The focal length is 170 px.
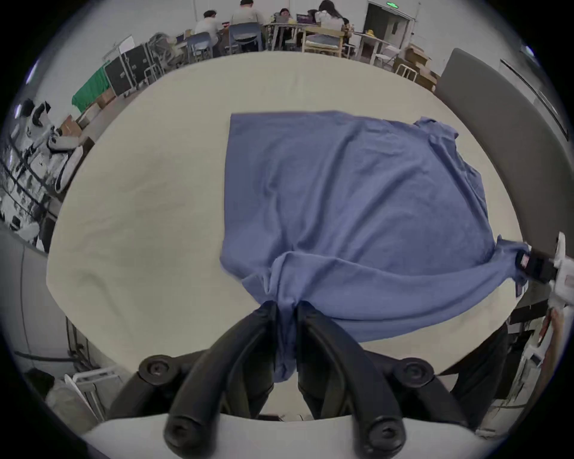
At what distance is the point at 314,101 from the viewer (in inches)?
13.59

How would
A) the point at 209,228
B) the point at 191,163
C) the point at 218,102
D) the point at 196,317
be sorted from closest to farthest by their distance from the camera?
1. the point at 196,317
2. the point at 209,228
3. the point at 191,163
4. the point at 218,102

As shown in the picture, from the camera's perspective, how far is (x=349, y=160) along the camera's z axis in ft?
0.87

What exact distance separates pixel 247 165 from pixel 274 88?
326mm

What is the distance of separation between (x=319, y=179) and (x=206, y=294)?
223 millimetres

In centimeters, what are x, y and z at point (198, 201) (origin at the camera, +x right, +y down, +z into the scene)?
(-13.2, -4.3, 23.0)

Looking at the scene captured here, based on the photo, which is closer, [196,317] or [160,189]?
[196,317]

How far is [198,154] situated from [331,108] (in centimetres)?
32.1

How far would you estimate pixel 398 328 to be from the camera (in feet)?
0.45

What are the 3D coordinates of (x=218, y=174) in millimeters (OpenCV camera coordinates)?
(-110, -89, 248)

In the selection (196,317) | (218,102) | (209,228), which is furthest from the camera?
(218,102)

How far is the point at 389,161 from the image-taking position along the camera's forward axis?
0.890ft

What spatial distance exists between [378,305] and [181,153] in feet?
1.30

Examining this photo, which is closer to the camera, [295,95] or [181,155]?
[181,155]

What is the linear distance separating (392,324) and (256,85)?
0.63 meters

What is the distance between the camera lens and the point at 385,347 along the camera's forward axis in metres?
0.13

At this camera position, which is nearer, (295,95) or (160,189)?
(160,189)

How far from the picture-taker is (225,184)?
24.0 cm

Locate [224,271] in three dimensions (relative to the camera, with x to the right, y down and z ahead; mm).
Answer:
(-77, 51, 198)

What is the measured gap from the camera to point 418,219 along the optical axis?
0.742ft

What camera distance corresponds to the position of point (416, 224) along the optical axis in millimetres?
222

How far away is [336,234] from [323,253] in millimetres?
31

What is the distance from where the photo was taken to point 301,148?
10.64 inches
